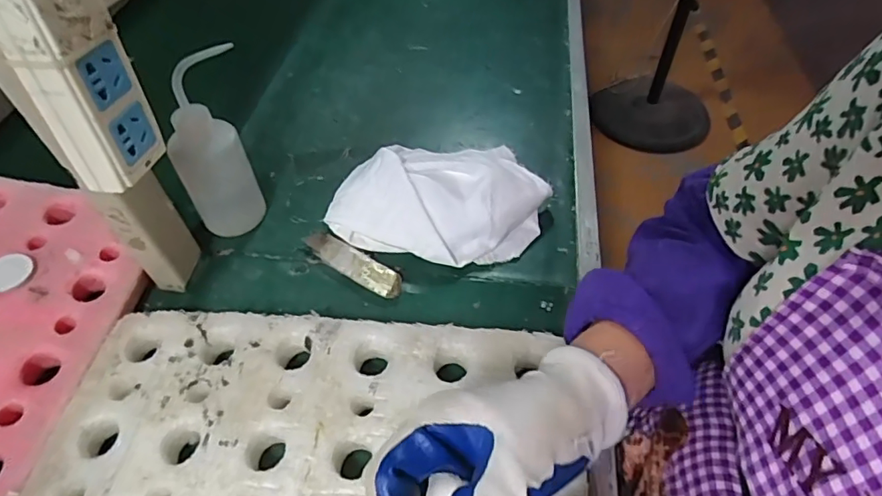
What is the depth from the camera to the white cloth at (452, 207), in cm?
51.3
